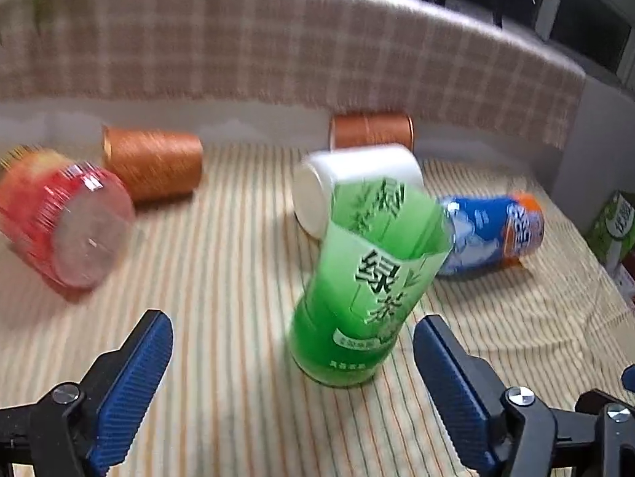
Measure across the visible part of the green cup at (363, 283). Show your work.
Real size ≈ 5.2 cm
Opposite edges: (316, 268), (418, 301)
Size in the image = √((418 - 316)² + (301 - 268)²) = 107 px
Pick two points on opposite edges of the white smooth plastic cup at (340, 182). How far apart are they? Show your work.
Real size ≈ 11.4 cm
Opposite edges: (294, 207), (407, 149)
Size in the image = √((407 - 294)² + (207 - 149)²) = 127 px
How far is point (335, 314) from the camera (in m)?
0.18
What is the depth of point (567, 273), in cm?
33.8
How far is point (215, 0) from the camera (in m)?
0.31
